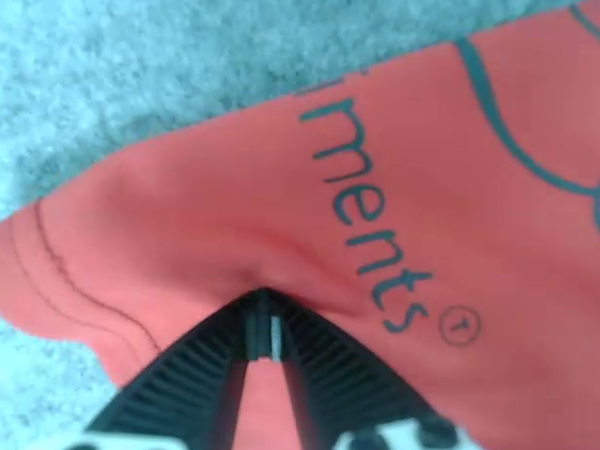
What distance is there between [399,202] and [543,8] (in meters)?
0.051

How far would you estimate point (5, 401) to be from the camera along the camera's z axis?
0.133 meters

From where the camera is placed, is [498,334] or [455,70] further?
[498,334]

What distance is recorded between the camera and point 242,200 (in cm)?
10.2

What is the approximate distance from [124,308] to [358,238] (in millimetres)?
60

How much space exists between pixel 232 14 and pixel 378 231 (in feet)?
0.192

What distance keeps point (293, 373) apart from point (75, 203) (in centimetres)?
6.2

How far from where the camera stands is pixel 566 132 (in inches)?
3.79

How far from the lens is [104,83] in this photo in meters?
0.101

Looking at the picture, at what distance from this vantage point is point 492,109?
9.5 cm

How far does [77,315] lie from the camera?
0.349ft

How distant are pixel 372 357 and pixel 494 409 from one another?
0.049 metres

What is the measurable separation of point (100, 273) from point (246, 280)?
35mm

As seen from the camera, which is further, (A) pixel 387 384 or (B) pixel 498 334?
(B) pixel 498 334

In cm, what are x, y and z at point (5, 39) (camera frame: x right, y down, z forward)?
(-6.6, -4.1, 9.8)

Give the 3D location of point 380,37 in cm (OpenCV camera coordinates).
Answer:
(1.8, -4.1, 9.9)

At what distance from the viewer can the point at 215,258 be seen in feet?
0.355

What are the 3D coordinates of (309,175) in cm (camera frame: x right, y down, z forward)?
(0.2, -1.1, 10.0)

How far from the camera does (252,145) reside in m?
0.098

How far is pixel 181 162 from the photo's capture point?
0.320ft
